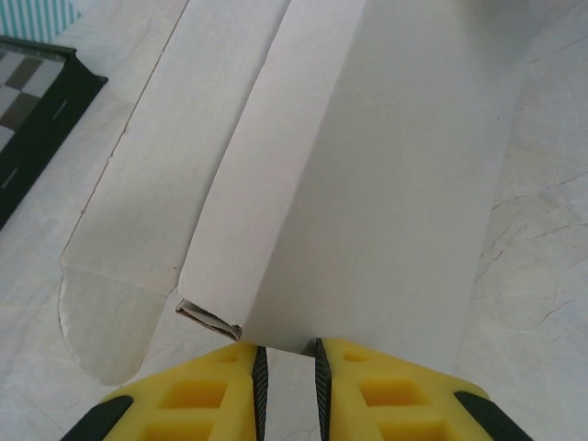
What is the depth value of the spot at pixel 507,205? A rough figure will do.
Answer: 20 cm
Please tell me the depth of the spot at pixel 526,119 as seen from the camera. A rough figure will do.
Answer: 21 cm
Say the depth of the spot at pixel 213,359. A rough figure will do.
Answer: 8 cm
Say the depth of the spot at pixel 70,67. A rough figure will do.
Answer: 35 cm
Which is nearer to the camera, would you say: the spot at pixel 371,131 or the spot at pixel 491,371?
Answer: the spot at pixel 371,131
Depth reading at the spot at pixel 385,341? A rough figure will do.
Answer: 12 cm
